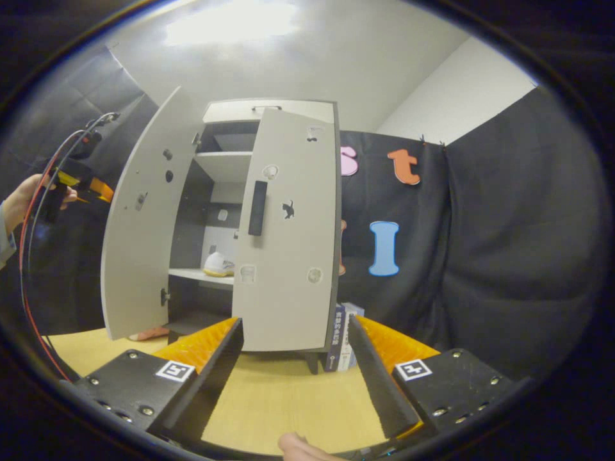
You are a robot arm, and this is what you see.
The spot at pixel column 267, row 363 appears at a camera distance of 53.0 centimetres.
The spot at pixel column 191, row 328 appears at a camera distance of 47.5 centimetres.
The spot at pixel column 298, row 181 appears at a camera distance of 53.2 centimetres.
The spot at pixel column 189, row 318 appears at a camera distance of 56.4 centimetres.
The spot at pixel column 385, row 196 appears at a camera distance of 101.6 centimetres.
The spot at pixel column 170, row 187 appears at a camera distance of 48.2 centimetres.
